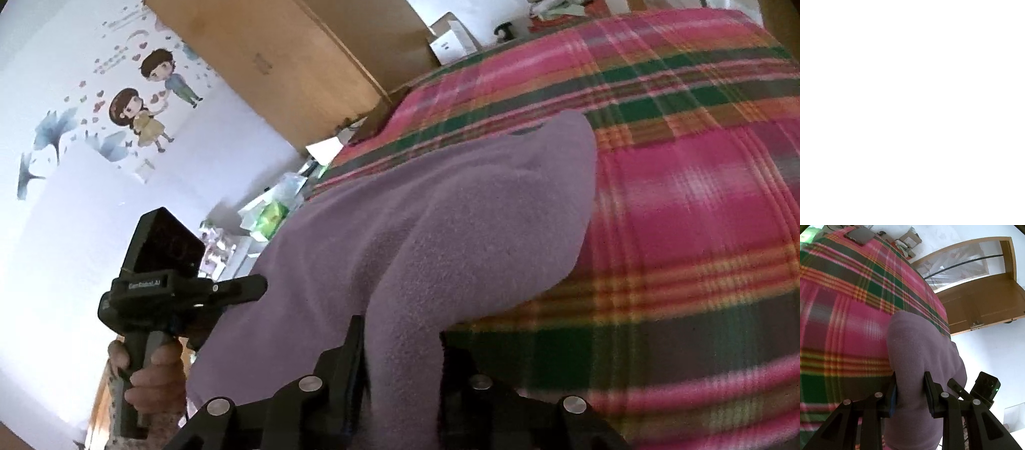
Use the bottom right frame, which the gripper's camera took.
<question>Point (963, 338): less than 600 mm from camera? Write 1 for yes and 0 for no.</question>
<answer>0</answer>
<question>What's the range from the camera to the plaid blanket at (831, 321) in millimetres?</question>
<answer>~120 mm</answer>
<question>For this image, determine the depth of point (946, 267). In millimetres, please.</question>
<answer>~1418 mm</answer>
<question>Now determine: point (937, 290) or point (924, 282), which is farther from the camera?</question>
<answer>Point (937, 290)</answer>
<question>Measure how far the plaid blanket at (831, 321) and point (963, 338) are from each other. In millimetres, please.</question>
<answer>~1573 mm</answer>
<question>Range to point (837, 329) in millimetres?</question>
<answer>~126 mm</answer>
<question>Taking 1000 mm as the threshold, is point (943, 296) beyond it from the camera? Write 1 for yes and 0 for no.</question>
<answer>1</answer>
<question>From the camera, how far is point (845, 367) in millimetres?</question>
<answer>~123 mm</answer>
